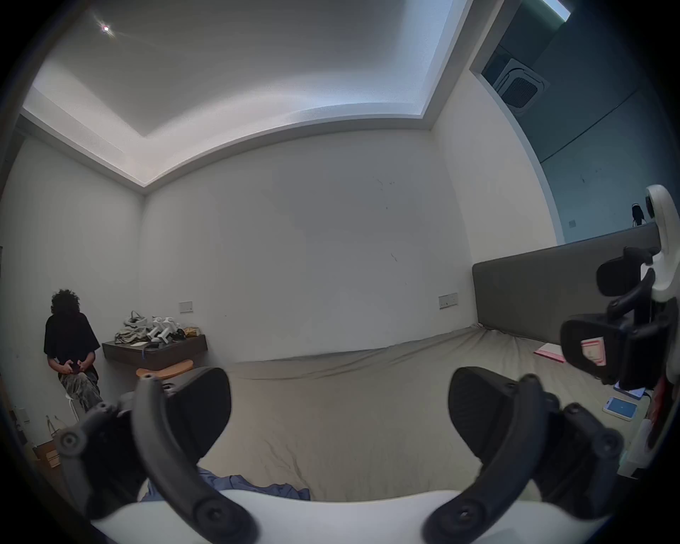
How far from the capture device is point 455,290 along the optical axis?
1.427 metres

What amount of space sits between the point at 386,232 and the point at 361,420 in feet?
4.061

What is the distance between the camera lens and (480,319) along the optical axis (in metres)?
1.324

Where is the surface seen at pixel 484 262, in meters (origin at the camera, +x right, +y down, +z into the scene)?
(1.074, -0.079, 1.249)

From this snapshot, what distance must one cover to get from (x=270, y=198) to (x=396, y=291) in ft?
4.060

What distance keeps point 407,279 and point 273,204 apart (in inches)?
47.11

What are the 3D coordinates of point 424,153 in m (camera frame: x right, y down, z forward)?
(0.764, -1.089, 1.526)

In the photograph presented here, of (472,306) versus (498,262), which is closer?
(498,262)

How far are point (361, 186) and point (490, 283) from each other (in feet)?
4.023

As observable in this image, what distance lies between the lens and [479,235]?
1.298 meters

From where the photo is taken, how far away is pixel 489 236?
1.189 metres

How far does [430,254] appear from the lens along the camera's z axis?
57.25 inches

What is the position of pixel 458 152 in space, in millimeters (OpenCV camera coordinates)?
(975, -994, 1281)

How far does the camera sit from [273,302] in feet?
4.715

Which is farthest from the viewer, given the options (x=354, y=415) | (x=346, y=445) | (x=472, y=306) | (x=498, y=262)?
(x=472, y=306)

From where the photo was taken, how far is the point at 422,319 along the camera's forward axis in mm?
1416

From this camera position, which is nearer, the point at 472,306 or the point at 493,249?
the point at 493,249

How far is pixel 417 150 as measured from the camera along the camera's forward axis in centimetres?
153.0

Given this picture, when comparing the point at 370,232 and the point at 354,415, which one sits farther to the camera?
the point at 370,232

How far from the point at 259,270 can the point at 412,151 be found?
166.3 cm

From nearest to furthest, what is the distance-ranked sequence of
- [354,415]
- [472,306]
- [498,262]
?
[354,415]
[498,262]
[472,306]

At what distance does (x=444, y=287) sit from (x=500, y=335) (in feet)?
1.875

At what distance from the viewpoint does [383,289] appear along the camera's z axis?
143.9cm
